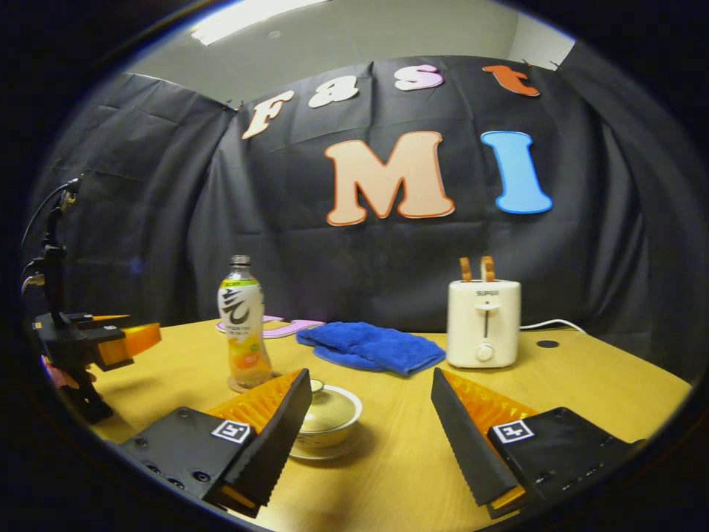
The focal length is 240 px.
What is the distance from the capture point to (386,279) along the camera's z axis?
2.330ft

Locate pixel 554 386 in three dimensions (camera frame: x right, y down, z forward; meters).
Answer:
(0.297, 0.208, 0.214)

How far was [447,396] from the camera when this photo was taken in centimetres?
10.5

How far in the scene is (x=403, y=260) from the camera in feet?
2.232

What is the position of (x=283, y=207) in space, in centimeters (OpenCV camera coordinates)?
(-27.1, -25.0, 84.5)

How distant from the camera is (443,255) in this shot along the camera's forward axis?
63.6 centimetres

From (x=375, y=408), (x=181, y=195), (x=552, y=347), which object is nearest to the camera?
(x=375, y=408)

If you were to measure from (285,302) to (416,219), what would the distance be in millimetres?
585

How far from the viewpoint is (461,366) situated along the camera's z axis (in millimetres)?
359

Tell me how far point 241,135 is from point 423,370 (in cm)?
137.8

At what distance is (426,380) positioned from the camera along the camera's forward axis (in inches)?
13.16

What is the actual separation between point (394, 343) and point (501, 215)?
0.489m

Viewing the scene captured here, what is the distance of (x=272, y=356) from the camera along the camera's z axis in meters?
0.459

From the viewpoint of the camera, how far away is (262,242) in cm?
89.5

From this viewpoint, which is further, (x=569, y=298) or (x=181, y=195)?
(x=181, y=195)

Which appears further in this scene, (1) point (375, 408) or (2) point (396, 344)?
(2) point (396, 344)

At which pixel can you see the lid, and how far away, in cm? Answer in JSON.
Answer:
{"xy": [329, 408], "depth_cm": 16.8}

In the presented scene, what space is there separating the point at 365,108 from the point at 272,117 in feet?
1.737
